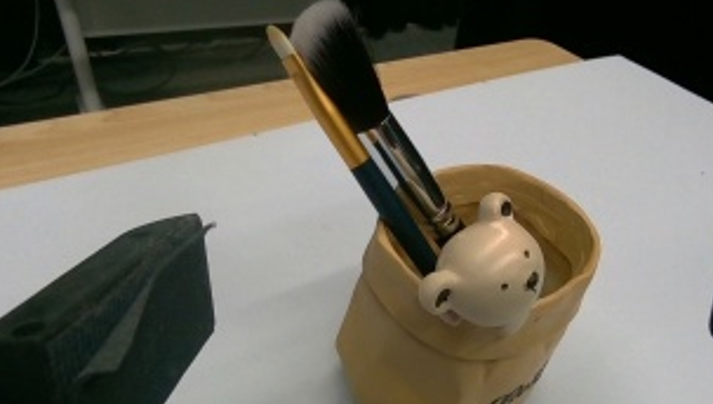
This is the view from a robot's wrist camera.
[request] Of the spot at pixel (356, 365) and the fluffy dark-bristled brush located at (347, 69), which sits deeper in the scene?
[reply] the spot at pixel (356, 365)
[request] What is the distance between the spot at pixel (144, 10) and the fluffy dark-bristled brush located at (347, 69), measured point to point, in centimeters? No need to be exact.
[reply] around 156 cm
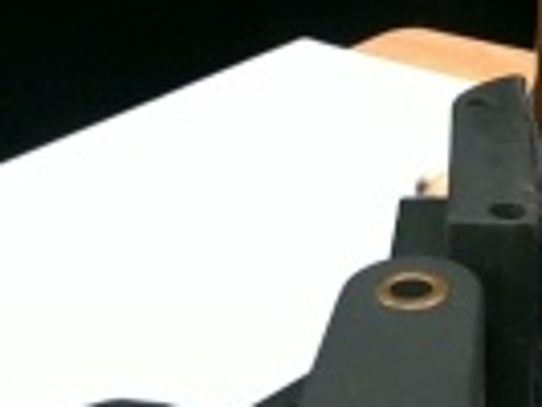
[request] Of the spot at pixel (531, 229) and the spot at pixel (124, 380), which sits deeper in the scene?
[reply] the spot at pixel (124, 380)
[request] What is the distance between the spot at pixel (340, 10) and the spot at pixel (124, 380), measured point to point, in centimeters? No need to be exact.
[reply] around 125 cm
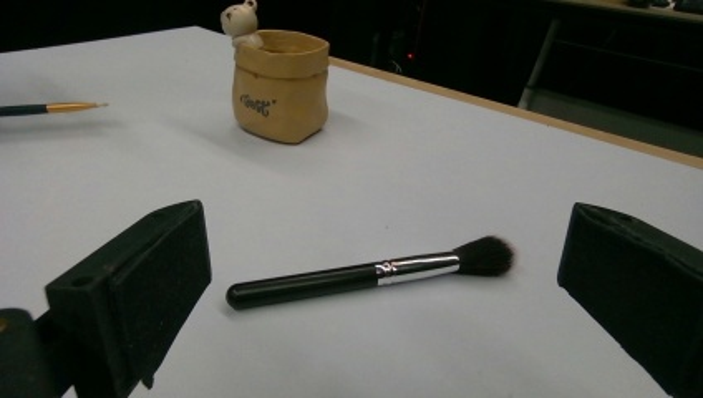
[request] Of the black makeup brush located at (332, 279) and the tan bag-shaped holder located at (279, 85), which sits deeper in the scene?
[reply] the tan bag-shaped holder
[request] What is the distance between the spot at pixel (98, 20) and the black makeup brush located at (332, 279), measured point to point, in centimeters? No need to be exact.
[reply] around 134 cm
